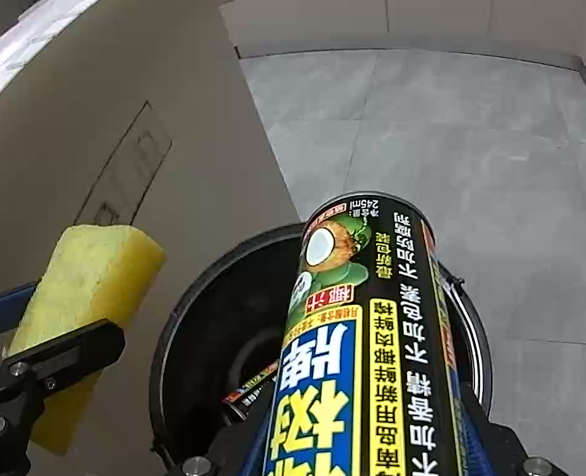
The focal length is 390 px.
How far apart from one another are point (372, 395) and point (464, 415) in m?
0.028

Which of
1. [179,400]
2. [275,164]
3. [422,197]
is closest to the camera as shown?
[179,400]

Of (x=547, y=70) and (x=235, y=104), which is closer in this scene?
(x=235, y=104)

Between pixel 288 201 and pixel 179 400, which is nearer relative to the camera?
pixel 179 400

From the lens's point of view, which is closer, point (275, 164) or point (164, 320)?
point (164, 320)

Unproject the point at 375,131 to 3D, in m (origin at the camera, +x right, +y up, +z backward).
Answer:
(0.272, 0.376, -1.295)

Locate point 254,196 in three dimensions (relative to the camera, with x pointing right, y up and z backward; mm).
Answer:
(-74, 80, -741)

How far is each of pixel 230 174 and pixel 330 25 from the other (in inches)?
50.53

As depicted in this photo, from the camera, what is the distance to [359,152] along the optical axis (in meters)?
1.253

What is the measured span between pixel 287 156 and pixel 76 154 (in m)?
1.027

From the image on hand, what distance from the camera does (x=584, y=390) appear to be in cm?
67.1

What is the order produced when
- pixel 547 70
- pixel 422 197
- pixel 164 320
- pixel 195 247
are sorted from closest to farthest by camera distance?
pixel 164 320 → pixel 195 247 → pixel 422 197 → pixel 547 70

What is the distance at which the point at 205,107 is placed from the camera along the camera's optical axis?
21.59 inches

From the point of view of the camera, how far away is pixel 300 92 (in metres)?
1.530

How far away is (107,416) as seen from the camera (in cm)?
36.6

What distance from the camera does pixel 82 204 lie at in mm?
351

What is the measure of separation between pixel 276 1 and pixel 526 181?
129.4 cm

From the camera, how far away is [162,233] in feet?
1.581

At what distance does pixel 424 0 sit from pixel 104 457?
5.668 feet

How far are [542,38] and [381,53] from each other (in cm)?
72.2

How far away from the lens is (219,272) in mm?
300

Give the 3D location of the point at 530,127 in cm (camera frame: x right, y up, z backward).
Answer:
(81.7, 42.7, -115.8)

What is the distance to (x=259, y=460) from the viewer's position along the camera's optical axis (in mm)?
77
